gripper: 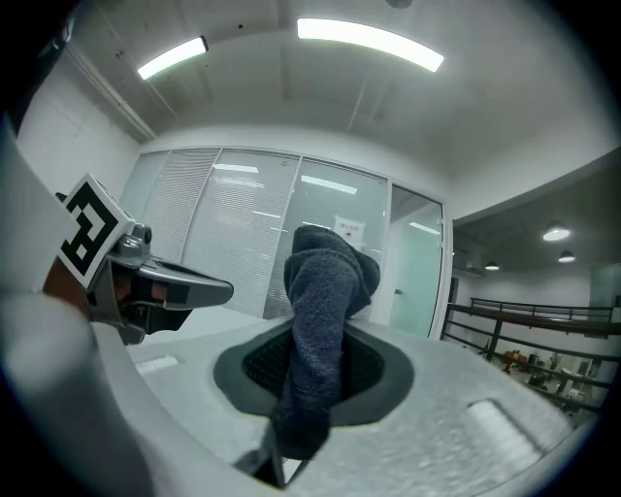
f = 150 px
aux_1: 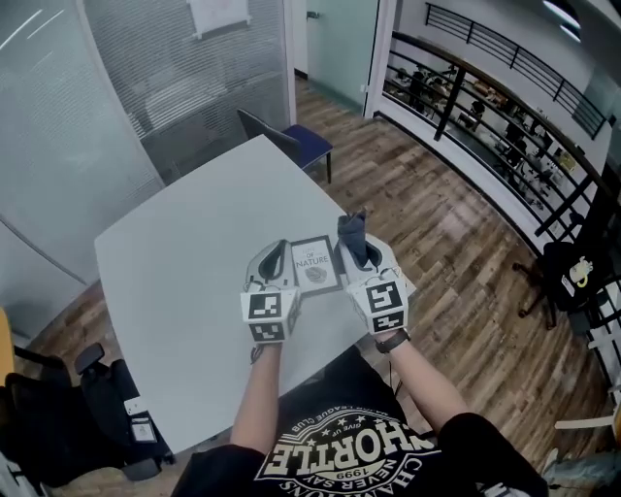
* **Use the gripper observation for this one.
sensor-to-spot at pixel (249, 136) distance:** 1.74 meters
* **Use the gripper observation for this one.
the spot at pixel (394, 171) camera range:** 1.77 meters
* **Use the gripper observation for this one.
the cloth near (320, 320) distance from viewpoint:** 0.08 meters
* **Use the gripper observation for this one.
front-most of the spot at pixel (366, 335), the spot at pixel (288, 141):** the spot at pixel (366, 335)
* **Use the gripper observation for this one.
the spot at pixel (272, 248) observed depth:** 1.54 meters
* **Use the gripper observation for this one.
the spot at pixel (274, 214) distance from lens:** 1.59 meters
